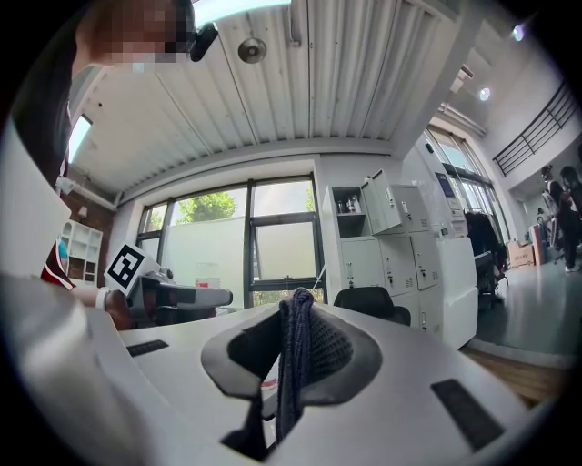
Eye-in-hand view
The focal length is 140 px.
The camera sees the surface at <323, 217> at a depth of 1.48 m.
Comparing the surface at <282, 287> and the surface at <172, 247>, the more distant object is the surface at <172, 247>.
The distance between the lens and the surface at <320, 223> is 1.73 m.
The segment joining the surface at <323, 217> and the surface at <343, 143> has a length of 1.19 m.
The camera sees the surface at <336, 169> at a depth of 1.72 m.
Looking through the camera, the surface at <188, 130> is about 1.34 m away.
